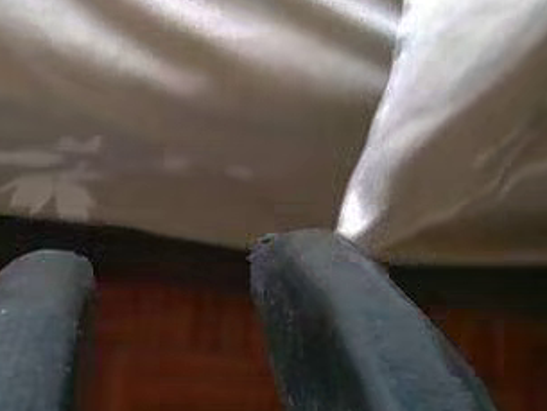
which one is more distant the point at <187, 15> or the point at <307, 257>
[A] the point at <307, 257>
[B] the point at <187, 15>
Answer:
[B] the point at <187, 15>
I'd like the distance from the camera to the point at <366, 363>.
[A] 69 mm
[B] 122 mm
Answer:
[A] 69 mm
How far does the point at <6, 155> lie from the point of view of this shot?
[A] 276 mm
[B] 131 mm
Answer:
[A] 276 mm
